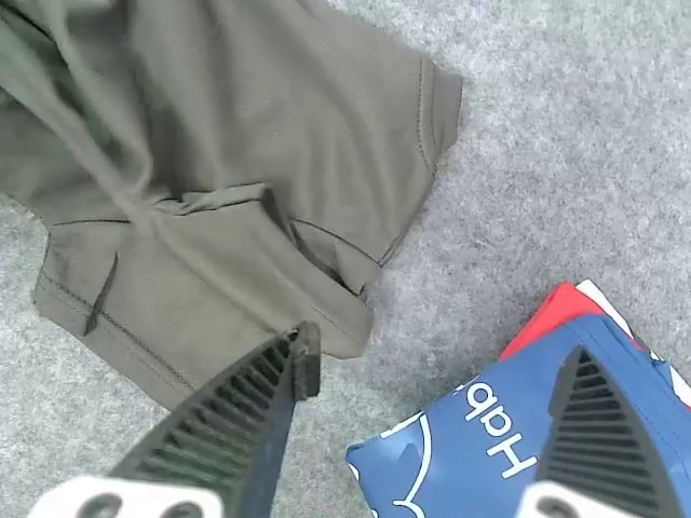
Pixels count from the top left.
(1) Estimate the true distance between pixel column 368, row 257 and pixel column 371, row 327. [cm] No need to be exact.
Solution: 4 cm.
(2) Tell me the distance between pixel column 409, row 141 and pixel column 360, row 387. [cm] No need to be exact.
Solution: 14 cm.
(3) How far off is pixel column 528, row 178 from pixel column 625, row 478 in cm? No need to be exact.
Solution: 22 cm.
